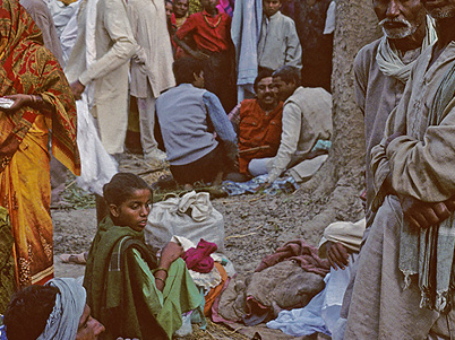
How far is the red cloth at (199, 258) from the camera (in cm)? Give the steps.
Edge pixels: (182, 258), (213, 258)
Real size ~ 17.1 cm
Size in the image = 213 - 182 = 31 px
Focal length ~ 910 px
Distance = focal length * real size / size in the image = 910 * 17.1 / 31 = 502.0 cm
